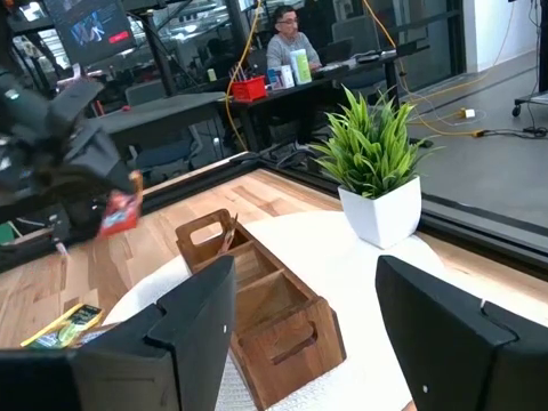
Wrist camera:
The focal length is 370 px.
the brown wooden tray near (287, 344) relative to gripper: 0.3 centimeters to the left, then 12.9 centimeters down, then 11.7 centimeters forward.
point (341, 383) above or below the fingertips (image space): Below.
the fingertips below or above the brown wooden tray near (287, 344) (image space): Above.
